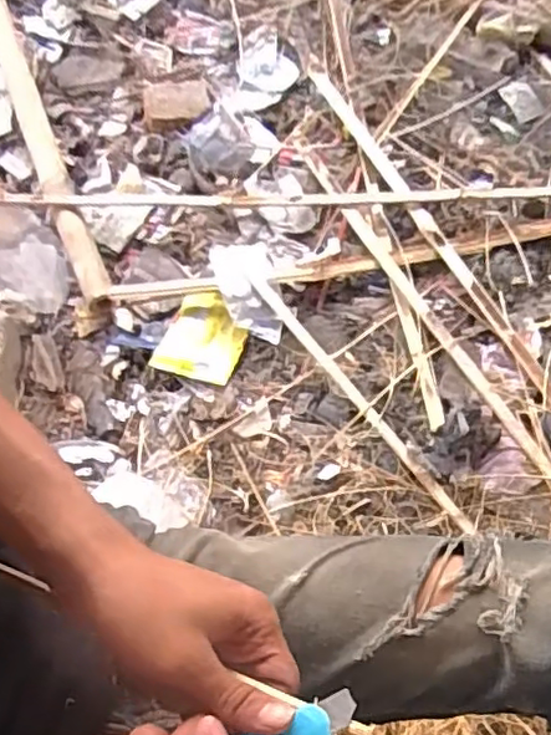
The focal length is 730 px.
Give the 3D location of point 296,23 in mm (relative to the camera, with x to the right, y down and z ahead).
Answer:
(42, -491, 1310)

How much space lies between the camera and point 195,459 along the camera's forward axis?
91.3 centimetres

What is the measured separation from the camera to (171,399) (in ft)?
3.16

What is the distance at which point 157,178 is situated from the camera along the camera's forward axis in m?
1.16

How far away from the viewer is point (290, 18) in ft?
4.31

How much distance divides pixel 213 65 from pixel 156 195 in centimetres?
26.8

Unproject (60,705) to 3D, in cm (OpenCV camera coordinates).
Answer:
(-12.7, 20.0, 39.9)

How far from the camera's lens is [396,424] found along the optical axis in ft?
3.04

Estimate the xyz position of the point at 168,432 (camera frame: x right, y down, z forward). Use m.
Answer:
(-0.132, 0.096, 0.941)

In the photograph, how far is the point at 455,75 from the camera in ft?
4.06

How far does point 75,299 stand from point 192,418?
0.799 ft

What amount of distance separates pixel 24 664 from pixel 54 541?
0.11 meters

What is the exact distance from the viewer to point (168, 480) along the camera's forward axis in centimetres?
89.6

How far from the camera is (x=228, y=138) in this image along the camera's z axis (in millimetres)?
1178

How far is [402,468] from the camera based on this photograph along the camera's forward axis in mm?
876
